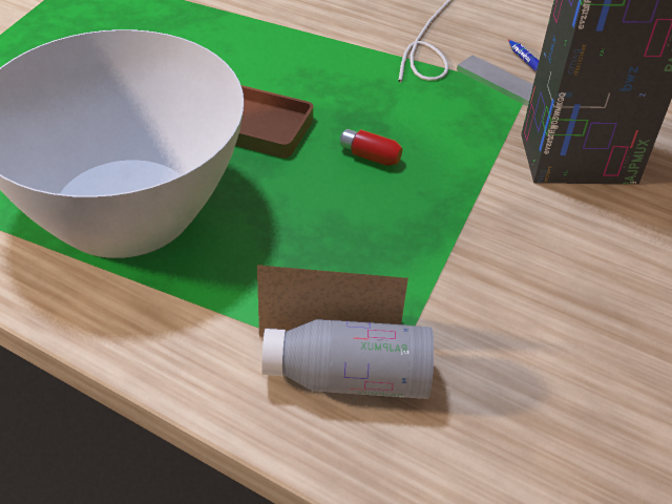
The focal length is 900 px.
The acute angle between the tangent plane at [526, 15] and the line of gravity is 90 deg.
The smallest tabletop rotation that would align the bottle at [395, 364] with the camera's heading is 90 deg.
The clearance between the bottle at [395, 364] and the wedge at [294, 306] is 0.004 m.
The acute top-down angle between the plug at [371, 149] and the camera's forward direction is 67 deg.
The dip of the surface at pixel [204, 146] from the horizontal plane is 63 deg.
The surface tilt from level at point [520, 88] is 0 deg.
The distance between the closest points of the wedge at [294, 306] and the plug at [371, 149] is 0.154 m.
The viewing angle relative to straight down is 44 deg.
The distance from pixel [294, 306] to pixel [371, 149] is 0.198 m.
